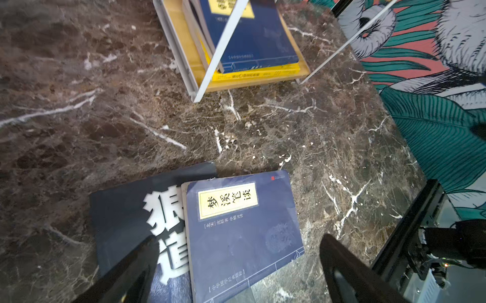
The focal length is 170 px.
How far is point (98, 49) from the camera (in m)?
0.247
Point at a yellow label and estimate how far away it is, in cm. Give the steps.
Location: (229, 200)
Edges: (224, 187), (229, 211)
Size in the image = √((229 − 224)² + (211 − 187)²) = 25 px
Actual size ≈ 3.1 cm
Distance = focal length × actual size ÷ size in the image = 170 × 3.1 ÷ 25 = 21.1 cm
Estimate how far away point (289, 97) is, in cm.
40.2
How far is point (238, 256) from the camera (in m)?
0.217
